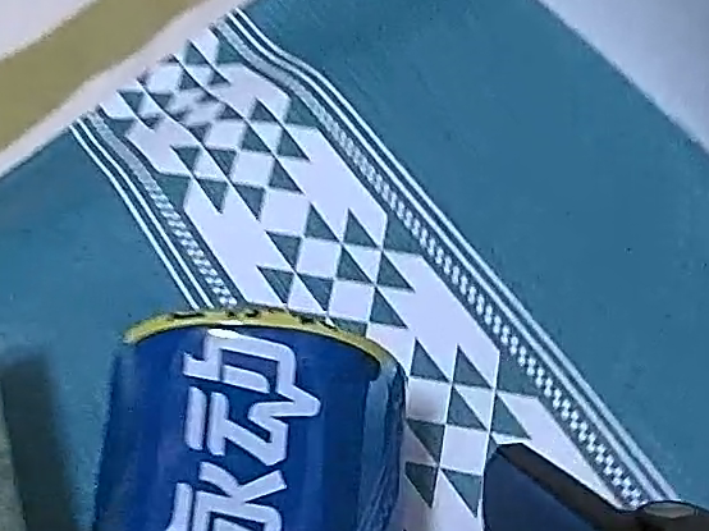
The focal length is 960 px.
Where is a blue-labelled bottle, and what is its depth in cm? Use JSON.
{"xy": [248, 480], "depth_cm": 16.3}
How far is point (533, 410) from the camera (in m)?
0.220
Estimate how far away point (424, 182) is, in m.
0.257
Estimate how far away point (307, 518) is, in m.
0.162
